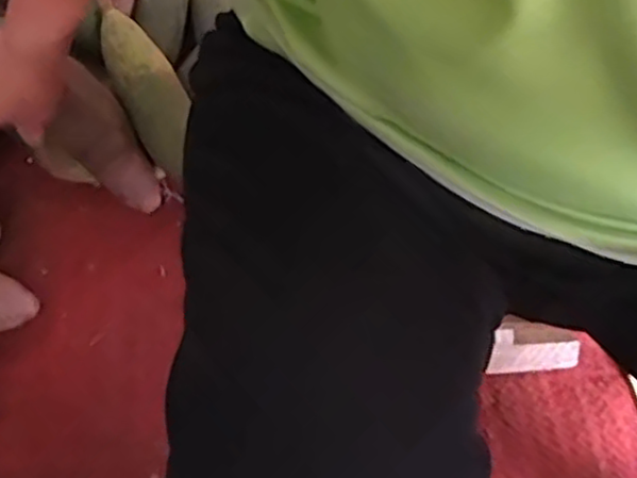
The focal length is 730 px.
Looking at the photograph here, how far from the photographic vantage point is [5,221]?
0.704m

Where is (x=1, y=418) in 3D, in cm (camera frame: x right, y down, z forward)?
(-28.3, 16.0, 63.5)

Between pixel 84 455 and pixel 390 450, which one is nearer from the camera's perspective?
pixel 390 450

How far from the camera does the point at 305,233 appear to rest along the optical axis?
0.363m

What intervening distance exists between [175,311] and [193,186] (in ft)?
1.061

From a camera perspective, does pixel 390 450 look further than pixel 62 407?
No

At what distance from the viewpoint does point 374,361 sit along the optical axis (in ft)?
1.084

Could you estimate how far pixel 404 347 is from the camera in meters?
0.334

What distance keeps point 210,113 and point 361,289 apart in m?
0.129

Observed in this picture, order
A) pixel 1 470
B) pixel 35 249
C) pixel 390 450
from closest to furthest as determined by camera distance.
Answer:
pixel 390 450 → pixel 1 470 → pixel 35 249

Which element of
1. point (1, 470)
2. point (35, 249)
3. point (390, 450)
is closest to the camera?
point (390, 450)

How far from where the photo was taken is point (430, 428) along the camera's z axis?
1.022 ft

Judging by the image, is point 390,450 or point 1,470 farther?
point 1,470

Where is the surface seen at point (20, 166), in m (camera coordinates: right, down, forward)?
(-0.317, -0.076, 0.733)

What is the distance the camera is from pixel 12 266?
691mm

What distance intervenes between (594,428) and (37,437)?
475 millimetres

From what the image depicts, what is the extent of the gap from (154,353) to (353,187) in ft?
1.218

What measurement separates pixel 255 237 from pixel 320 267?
3.7 cm

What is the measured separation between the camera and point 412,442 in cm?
30.8

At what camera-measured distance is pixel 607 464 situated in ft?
2.204

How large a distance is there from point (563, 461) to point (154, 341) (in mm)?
358

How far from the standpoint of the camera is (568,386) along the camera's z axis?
69.4cm

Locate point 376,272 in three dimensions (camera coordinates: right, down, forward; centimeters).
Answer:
(2.5, 1.4, 35.1)
